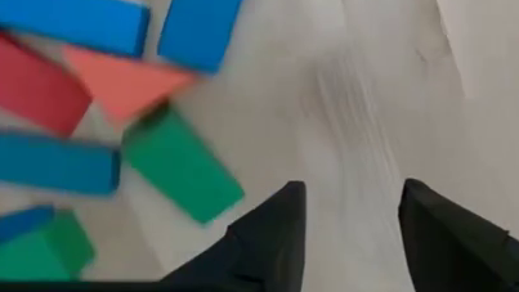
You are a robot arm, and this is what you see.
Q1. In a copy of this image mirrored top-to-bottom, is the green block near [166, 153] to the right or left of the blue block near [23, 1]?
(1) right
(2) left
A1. (1) right

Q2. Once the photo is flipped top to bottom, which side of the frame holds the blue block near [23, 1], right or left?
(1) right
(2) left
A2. (2) left

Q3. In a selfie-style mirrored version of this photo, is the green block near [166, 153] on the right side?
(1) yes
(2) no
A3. (1) yes

